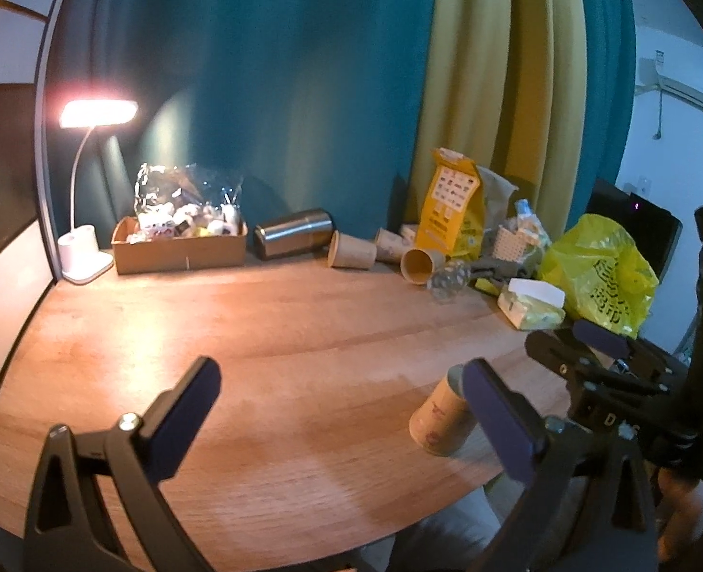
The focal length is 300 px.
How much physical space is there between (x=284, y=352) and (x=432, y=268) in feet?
1.107

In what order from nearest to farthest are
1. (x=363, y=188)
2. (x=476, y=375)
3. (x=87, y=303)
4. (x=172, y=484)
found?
(x=476, y=375) → (x=172, y=484) → (x=87, y=303) → (x=363, y=188)

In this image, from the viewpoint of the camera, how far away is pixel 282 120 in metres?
0.517

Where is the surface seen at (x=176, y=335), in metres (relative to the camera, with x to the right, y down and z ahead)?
(-0.229, 0.067, 0.336)

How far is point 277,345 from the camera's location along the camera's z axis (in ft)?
1.210

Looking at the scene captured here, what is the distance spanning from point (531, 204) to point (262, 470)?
0.864m

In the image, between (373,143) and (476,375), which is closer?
(476,375)

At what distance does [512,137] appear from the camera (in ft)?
2.274

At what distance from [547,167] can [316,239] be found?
0.739 metres

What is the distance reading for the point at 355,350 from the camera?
387 millimetres

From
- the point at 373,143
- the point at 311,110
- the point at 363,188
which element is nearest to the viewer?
the point at 311,110

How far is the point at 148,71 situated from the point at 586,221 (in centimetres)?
96.4

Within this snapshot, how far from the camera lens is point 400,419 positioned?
0.301m

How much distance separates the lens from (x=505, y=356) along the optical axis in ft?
1.366

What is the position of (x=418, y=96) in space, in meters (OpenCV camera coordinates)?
(0.169, -0.458, 0.600)

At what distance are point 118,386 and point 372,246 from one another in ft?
1.596

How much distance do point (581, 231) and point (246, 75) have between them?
30.62 inches

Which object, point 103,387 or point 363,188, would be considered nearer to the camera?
point 103,387

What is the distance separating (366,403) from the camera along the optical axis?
31.3cm

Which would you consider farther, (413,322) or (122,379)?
(413,322)

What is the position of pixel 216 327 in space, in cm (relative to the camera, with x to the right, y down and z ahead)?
(-18.2, 5.8, 36.8)

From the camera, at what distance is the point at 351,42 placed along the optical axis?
0.459 m

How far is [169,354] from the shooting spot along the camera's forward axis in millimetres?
308
